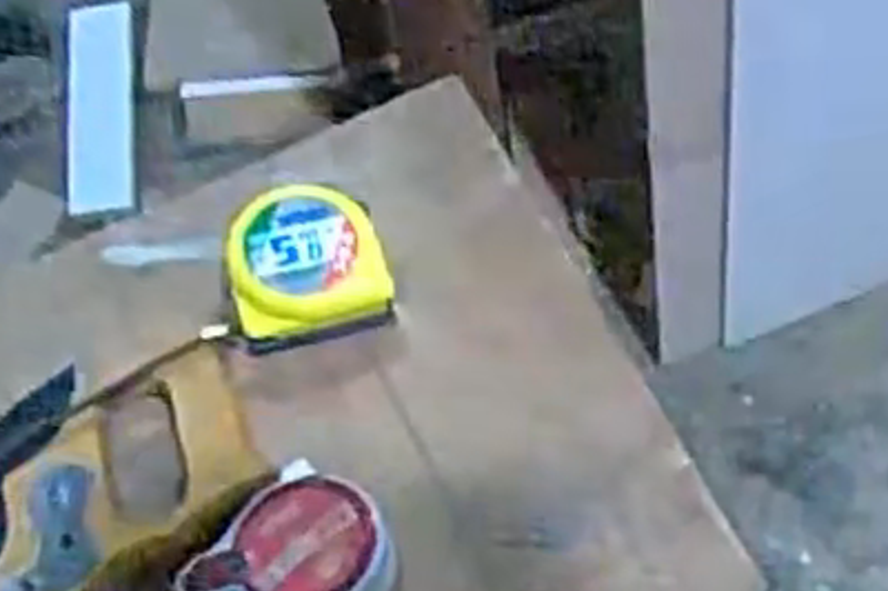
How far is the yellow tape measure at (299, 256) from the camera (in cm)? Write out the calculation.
Opposite edges: (221, 269), (392, 269)
Actual size: about 7.4 cm
Apparent size = 392 - 221 = 171 px
Focal length: about 1470 px
Depth = focal length * actual size / apparent size = 1470 * 7.4 / 171 = 63.6 cm
